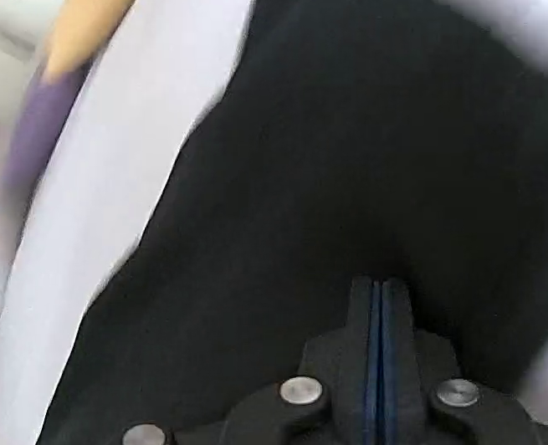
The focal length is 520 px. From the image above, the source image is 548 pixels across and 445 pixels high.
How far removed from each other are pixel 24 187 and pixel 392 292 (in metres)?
1.389

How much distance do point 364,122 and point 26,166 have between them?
1.187m

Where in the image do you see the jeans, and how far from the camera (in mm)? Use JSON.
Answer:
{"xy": [384, 144], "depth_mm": 157}

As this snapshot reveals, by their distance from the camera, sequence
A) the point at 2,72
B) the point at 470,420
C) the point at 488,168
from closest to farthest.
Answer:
the point at 470,420, the point at 488,168, the point at 2,72

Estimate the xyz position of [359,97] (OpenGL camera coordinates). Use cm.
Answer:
(2.8, 4.2, -16.9)

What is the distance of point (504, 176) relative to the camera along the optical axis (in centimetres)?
12.8

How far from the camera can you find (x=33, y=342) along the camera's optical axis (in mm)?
681

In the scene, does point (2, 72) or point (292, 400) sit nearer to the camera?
point (292, 400)

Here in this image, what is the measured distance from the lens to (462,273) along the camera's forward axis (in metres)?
0.131

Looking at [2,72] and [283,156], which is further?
[2,72]

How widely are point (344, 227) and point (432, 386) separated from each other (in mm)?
80

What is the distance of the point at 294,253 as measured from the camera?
173 mm

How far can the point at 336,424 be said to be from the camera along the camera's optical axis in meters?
0.080

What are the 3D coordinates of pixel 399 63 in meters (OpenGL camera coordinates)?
(0.041, 0.052, -0.161)

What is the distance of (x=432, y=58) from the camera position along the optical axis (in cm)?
15.3

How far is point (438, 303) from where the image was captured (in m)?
0.134

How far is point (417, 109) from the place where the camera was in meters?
0.152

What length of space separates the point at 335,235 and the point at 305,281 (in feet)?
0.061
